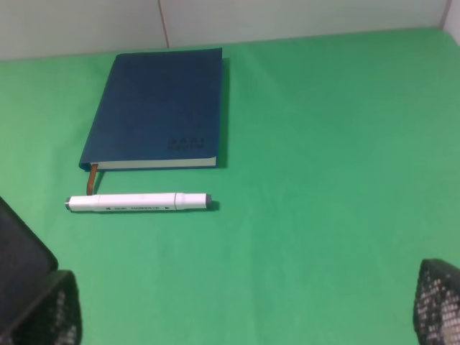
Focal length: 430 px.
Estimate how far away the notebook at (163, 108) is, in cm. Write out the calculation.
Physical size ≈ 15.8 cm
Edges: (96, 111), (219, 107)
Size in the image = √((219 - 96)² + (111 - 107)²) = 123 px
Depth = focal length × physical size / size in the image = 430 × 15.8 / 123 = 55.2 cm
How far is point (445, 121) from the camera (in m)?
0.52
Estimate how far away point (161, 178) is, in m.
0.49
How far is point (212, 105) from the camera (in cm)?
54.3
